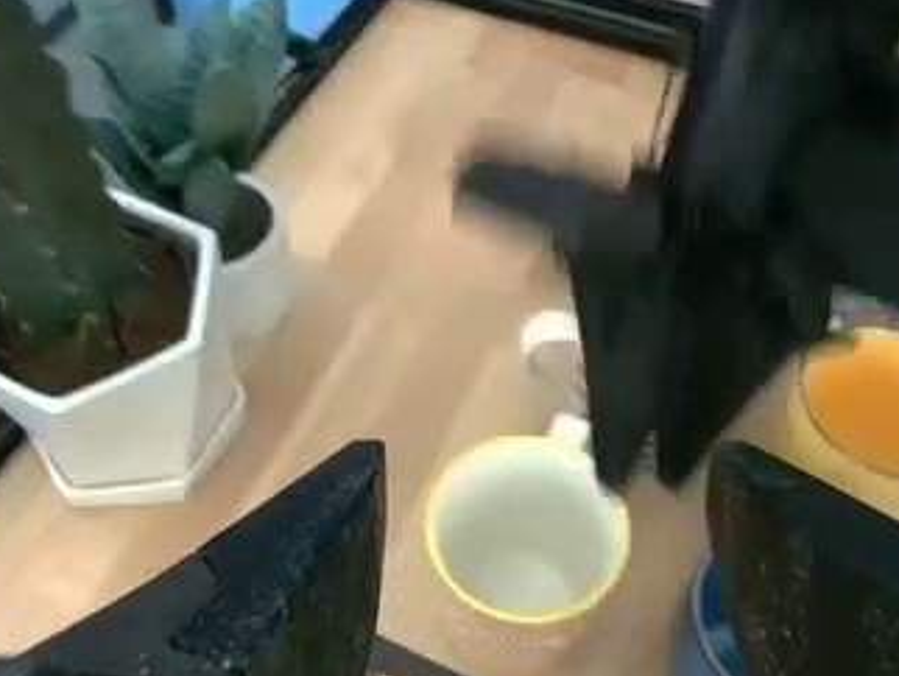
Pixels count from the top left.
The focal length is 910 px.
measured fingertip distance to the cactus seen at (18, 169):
31cm
